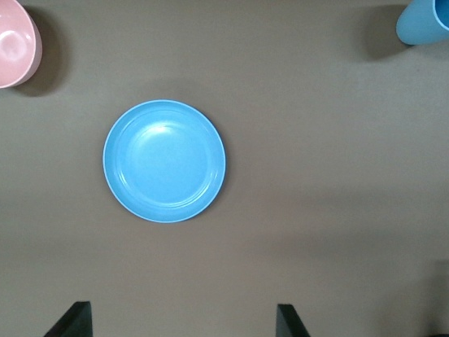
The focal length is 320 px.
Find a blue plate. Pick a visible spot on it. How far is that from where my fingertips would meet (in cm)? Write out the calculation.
Where the fingertips would meet: pixel (187, 311), depth ~ 16.4 cm
Blue plate: pixel (163, 160), depth ~ 52.4 cm
Forward = object depth - fingertip depth = 52.4 - 16.4 = 36.0 cm
Right of the fingertips ~ -6.4 cm
Down from the fingertips ~ -11.9 cm
Distance = sqrt(forward**2 + right**2 + down**2) = sqrt(36.0**2 + (-6.4)**2 + (-11.9)**2) = 38.5 cm
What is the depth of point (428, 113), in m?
0.497
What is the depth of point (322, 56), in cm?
48.6
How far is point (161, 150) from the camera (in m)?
0.520
